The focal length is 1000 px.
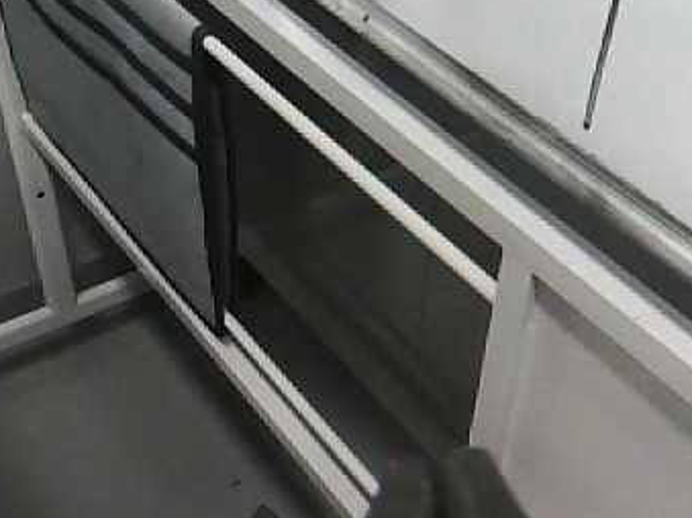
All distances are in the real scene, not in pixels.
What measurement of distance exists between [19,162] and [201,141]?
0.55 m

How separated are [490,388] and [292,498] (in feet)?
2.63

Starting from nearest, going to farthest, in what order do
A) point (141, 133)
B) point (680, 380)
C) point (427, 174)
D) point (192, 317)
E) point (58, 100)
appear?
point (680, 380), point (427, 174), point (141, 133), point (192, 317), point (58, 100)

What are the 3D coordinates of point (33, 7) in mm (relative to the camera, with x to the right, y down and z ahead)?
(-271, -221, 912)

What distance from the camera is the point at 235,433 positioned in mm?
1348

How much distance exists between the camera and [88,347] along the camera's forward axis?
4.763 feet

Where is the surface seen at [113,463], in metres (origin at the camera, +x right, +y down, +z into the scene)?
(-0.294, 0.261, 1.313)

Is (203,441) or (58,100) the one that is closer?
(58,100)

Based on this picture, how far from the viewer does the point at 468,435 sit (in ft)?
1.92

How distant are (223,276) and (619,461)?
1.406ft

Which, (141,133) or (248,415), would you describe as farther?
(248,415)

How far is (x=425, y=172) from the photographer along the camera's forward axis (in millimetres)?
492

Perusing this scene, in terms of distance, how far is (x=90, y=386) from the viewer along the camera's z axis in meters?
1.40

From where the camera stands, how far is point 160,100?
755 mm

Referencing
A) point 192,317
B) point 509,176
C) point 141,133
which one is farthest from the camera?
point 192,317

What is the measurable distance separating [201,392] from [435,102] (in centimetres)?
99.0

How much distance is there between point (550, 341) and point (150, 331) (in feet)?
3.52

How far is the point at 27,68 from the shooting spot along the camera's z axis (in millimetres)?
1028

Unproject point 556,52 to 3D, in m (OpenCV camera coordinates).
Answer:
(0.082, -0.081, 0.386)

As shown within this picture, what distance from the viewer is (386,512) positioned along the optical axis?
9.7 cm

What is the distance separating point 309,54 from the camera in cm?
54.6

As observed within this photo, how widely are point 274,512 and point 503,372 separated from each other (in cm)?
81.7

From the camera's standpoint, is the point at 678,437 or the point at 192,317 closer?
the point at 678,437
